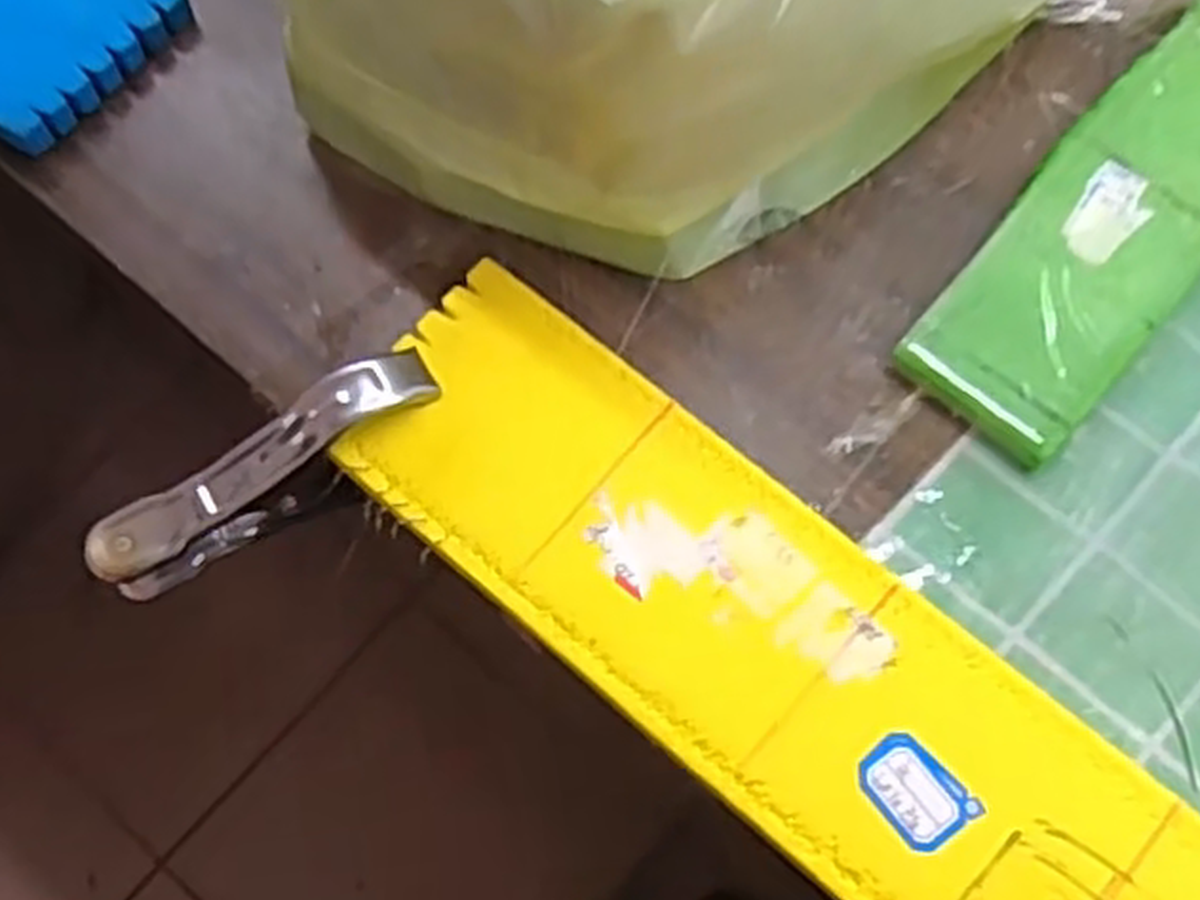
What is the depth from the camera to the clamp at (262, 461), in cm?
37.6
